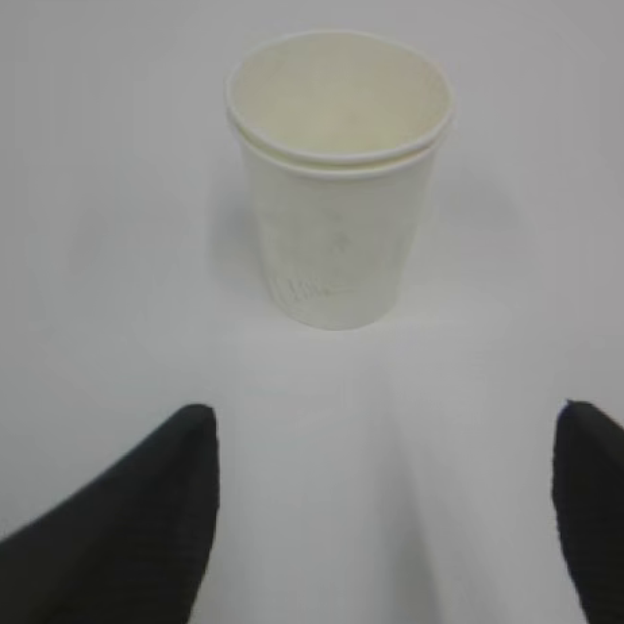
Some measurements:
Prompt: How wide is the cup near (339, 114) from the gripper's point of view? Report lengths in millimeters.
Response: 63 mm

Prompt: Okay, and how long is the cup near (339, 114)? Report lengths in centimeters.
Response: 10.3 cm

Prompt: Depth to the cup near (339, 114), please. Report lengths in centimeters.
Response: 25.1 cm

